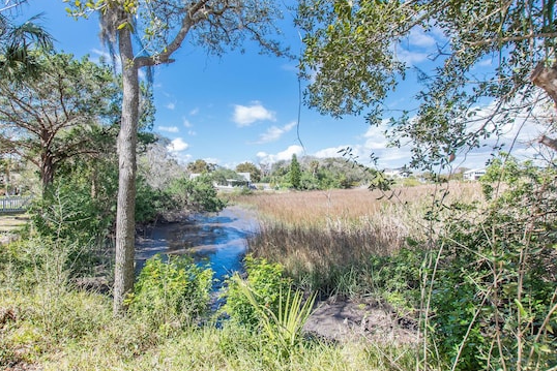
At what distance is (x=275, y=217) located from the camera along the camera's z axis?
35.8 ft

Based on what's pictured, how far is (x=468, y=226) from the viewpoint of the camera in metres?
2.69

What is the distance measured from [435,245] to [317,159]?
3298 cm

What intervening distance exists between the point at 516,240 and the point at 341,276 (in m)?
3.02

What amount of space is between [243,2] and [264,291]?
179 inches

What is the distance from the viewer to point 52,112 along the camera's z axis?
844cm

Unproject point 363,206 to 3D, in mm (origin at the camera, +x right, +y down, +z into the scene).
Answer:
(2861, 694, 9350)

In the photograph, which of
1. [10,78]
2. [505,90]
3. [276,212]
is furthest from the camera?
[276,212]

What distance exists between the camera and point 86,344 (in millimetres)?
2545

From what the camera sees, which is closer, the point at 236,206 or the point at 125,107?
the point at 125,107

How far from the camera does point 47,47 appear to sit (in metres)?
5.65

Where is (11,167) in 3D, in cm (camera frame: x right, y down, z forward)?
(-1268, -83, 1174)

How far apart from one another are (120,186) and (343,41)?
10.1 ft

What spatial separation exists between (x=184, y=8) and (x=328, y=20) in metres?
2.61

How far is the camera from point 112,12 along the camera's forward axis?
341 centimetres

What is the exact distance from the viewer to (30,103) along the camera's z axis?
795cm

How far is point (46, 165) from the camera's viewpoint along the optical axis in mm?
9412

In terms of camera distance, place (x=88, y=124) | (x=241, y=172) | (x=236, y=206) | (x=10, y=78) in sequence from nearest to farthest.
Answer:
1. (x=10, y=78)
2. (x=88, y=124)
3. (x=236, y=206)
4. (x=241, y=172)

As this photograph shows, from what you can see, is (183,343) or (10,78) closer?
(183,343)

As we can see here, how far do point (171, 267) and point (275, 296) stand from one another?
4.83 feet

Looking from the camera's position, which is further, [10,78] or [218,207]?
[218,207]

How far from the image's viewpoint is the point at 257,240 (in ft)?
25.7

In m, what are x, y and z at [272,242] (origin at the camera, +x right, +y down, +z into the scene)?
(-0.18, 1.46, 6.94)
